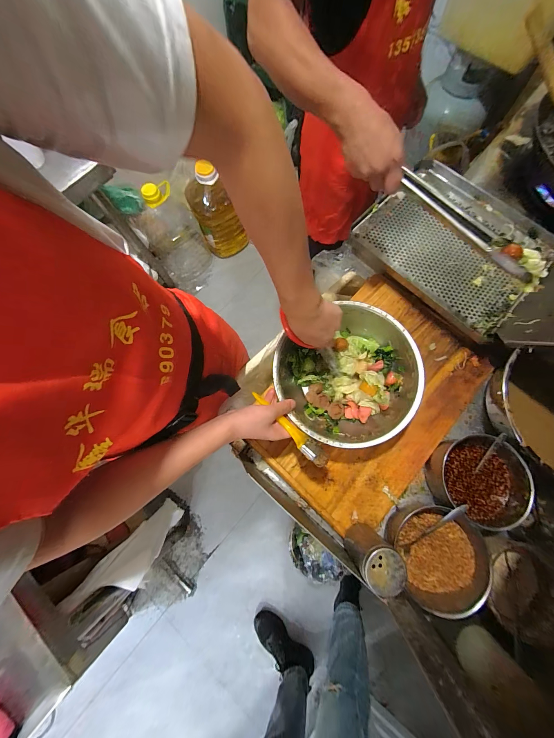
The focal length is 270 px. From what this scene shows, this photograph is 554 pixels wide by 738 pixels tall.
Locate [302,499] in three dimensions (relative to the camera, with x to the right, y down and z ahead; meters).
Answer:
(0.054, 0.260, 0.560)

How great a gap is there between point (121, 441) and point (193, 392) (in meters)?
0.11

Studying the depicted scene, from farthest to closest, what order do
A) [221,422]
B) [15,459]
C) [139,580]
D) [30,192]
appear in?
[139,580]
[221,422]
[15,459]
[30,192]

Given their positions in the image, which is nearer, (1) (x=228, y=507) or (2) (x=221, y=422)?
(2) (x=221, y=422)

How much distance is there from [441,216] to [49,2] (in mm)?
455

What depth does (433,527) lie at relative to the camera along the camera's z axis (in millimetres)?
495

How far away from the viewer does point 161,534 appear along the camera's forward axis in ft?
2.98

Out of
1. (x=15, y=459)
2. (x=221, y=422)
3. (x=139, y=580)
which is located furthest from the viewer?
(x=139, y=580)

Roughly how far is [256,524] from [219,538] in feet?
0.60

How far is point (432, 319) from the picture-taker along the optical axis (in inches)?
22.99

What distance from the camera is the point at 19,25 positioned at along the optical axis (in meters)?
0.11

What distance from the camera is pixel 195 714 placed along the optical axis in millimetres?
1098

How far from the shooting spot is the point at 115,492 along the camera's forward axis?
35.2cm

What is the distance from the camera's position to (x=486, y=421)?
0.56m

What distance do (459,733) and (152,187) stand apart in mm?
1480

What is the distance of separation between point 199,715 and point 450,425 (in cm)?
144.1

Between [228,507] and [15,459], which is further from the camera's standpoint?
[228,507]

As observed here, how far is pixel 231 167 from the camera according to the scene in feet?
0.76

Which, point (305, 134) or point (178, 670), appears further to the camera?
point (178, 670)

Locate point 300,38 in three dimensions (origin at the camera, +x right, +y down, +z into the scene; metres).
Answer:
(0.033, -0.462, 0.349)

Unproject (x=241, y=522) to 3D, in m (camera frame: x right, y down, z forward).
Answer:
(-0.152, 0.664, 1.228)

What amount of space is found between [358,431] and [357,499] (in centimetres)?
13.2

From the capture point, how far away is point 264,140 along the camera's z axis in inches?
9.05
